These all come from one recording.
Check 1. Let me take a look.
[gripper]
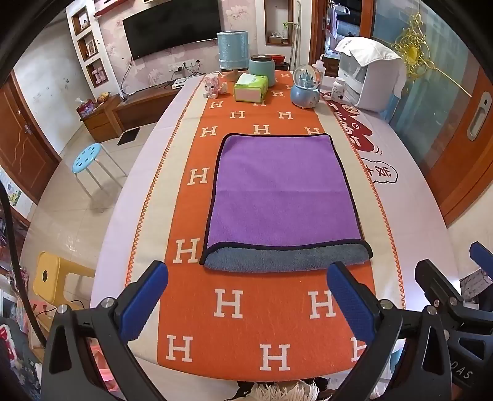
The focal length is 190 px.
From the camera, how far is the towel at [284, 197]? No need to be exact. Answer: 0.37 metres.
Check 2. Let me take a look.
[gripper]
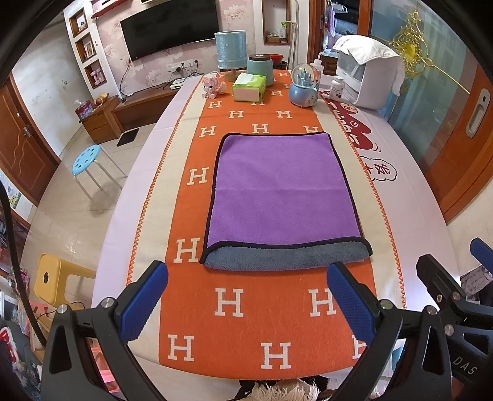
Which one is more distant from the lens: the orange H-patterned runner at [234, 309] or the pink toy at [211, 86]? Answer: The pink toy.
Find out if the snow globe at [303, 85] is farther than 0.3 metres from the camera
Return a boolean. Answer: True
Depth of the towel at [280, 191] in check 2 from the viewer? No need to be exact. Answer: 0.37 metres.
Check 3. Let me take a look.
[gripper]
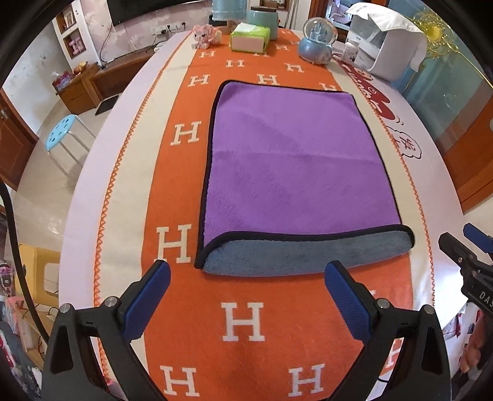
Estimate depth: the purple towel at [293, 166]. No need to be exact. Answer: 0.25 metres.
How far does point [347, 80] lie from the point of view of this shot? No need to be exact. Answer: 0.37 metres.
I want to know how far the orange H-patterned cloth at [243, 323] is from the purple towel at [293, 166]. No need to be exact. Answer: 0.20 metres.
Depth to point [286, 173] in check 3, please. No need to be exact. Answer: 0.24 metres.
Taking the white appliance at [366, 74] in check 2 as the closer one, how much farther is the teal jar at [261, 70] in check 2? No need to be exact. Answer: 0.15 metres.
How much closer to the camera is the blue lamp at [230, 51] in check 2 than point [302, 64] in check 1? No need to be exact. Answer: 0.85 metres.
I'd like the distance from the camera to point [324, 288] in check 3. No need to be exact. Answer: 0.19 metres.
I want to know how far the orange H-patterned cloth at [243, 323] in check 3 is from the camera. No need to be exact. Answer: 0.18 metres.
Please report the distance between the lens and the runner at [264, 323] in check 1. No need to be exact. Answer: 0.25 metres.
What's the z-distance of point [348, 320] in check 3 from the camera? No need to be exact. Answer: 0.08 metres.
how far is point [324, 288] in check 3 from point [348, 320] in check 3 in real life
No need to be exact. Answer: 0.13 metres.
